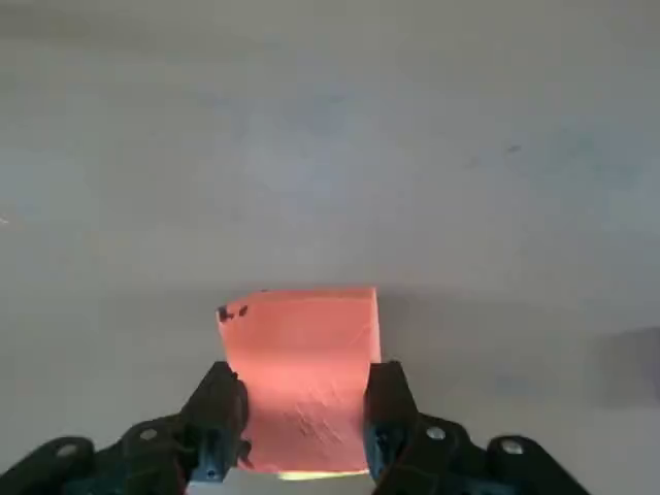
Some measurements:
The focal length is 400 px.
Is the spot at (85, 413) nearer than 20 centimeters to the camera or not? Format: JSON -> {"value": false}
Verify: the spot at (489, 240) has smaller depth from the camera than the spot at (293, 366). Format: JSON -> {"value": false}
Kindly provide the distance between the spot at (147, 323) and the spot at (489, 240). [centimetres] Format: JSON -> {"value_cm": 27.6}
